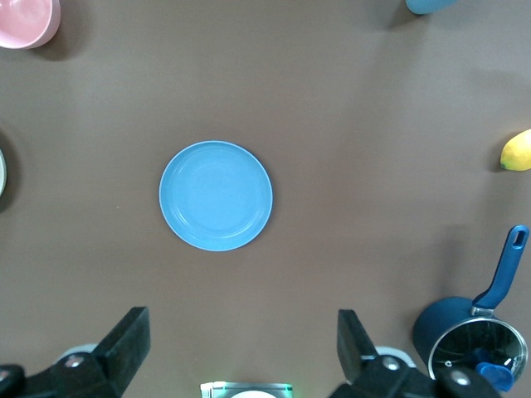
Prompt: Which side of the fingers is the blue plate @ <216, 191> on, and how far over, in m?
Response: Left 0.077 m.

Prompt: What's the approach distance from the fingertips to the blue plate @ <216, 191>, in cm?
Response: 42.8 cm.

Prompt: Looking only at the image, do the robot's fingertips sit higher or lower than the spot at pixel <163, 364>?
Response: Higher.

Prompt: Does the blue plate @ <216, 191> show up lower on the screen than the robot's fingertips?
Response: No.

